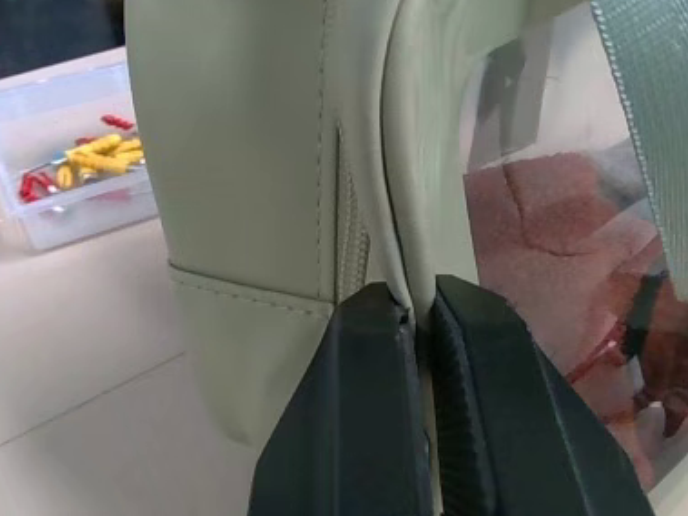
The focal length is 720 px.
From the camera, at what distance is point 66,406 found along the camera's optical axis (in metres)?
0.231

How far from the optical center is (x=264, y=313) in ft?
0.459

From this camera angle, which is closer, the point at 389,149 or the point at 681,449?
the point at 389,149

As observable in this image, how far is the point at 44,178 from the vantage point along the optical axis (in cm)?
36.3

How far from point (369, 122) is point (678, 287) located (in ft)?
0.203

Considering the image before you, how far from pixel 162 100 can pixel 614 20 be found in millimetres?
80

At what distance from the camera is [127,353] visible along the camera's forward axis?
251 mm

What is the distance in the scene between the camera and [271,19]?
4.56 inches

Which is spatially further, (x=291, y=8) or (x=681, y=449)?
(x=681, y=449)

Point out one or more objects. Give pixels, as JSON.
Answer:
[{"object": "clear box", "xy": [57, 149]}]

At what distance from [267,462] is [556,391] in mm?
29

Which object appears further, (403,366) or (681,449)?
(681,449)

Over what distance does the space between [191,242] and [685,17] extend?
97mm

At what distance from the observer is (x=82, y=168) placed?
364 millimetres

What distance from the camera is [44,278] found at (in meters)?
0.300

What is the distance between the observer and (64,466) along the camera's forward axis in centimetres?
20.8

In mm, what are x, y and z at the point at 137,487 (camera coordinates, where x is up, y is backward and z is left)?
(-64, -198, 57)

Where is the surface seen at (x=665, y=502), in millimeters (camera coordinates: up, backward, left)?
(-60, -174, -78)
